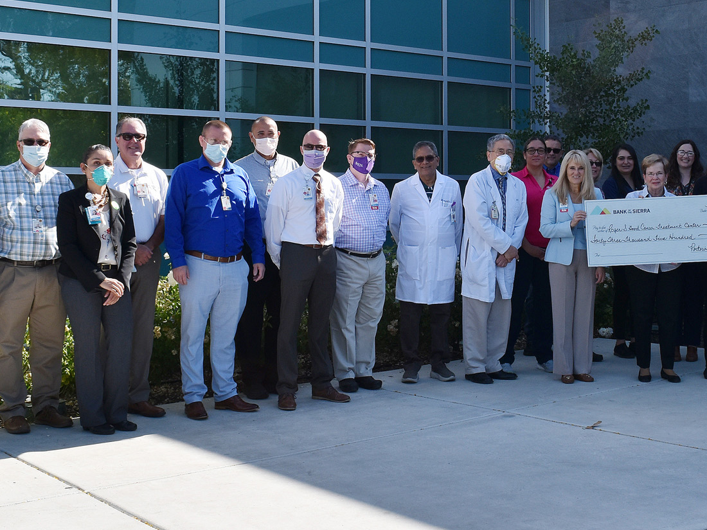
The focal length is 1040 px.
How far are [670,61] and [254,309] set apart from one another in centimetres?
921

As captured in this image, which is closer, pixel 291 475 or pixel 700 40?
pixel 291 475

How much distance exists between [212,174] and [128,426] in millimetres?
1792

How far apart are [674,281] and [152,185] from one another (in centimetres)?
430

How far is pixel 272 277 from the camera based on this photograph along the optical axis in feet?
26.8

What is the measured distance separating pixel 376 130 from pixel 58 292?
26.7 ft

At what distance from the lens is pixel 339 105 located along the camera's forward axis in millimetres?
14258

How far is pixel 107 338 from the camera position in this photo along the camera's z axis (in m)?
7.07

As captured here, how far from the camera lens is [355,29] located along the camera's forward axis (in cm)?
1441

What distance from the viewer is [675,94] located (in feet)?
48.2

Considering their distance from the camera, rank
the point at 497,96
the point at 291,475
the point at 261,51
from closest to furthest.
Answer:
the point at 291,475
the point at 261,51
the point at 497,96

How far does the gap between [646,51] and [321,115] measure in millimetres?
5038

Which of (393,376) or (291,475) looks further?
(393,376)

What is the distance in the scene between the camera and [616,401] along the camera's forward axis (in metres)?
7.84

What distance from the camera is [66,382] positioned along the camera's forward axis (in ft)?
25.5

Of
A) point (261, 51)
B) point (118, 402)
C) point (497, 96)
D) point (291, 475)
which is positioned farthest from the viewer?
point (497, 96)

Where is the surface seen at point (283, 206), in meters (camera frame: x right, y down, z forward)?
(-0.52, -0.44, 7.87)

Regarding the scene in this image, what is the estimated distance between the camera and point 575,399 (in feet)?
26.2

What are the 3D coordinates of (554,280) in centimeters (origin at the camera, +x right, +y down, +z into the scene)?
(169, 13, 870)

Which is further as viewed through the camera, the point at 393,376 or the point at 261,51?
the point at 261,51

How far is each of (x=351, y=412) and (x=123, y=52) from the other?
6.65m

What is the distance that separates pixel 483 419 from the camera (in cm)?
730

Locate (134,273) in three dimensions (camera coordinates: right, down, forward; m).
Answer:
(-1.47, 0.05, 7.29)
